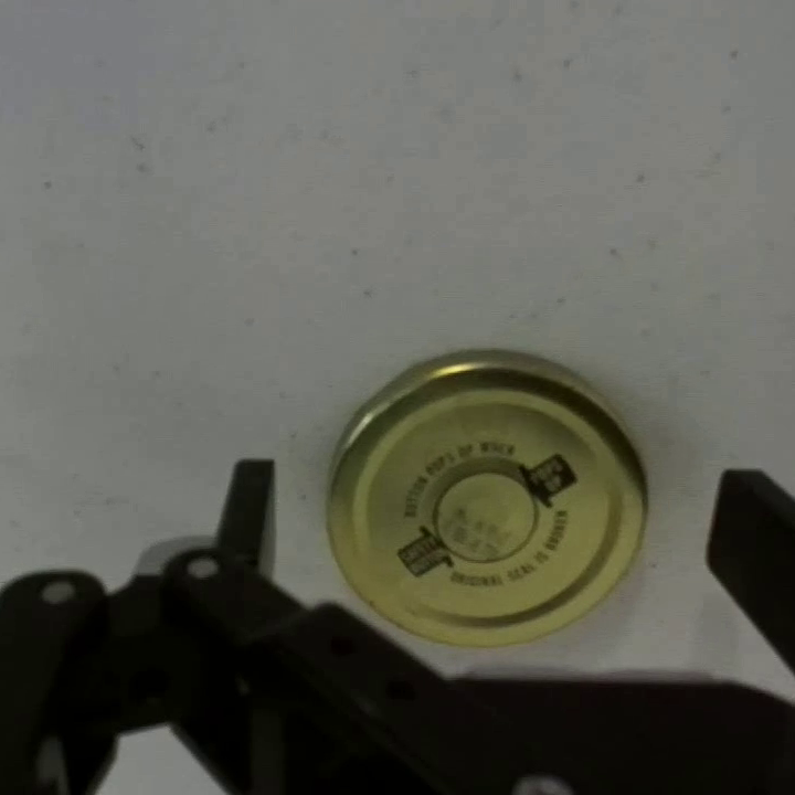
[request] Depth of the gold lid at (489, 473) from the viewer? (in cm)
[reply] 15.7 cm
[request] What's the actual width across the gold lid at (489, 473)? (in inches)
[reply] 2.4 in
